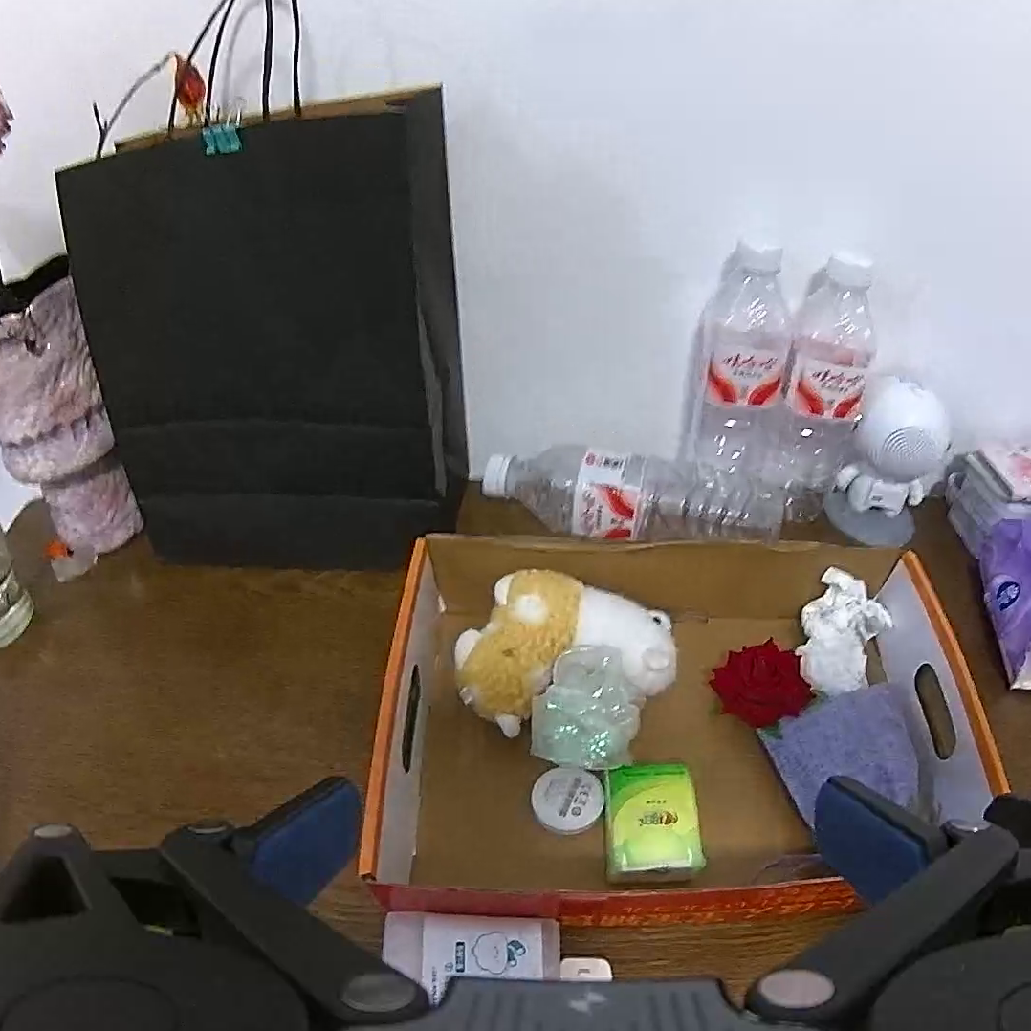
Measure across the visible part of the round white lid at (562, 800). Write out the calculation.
Actual size ≈ 4.2 cm
Edge pixels: (531, 800), (604, 800)
Size in pixels = 604 - 531 = 73 px
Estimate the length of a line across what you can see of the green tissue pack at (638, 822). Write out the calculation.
Actual size ≈ 5.1 cm
Edge pixels: (604, 825), (699, 819)
Size in pixels = √((699 - 604)² + (825 - 819)²) = 95 px
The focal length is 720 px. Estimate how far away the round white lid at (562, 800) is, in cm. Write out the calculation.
Distance from the camera = focal length · actual size / size in pixels = 720 · 4.2 / 73 = 41.4 cm
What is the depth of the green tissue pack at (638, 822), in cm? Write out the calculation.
Distance from the camera = focal length · actual size / size in pixels = 720 · 5.1 / 95 = 38.7 cm
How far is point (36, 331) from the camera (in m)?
0.363
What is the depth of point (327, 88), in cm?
36.2
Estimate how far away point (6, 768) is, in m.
0.376
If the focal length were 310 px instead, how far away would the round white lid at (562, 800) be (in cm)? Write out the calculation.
Distance from the camera = focal length · actual size / size in pixels = 310 · 4.2 / 73 = 17.8 cm
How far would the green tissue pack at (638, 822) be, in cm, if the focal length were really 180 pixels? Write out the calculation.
Distance from the camera = focal length · actual size / size in pixels = 180 · 5.1 / 95 = 9.7 cm
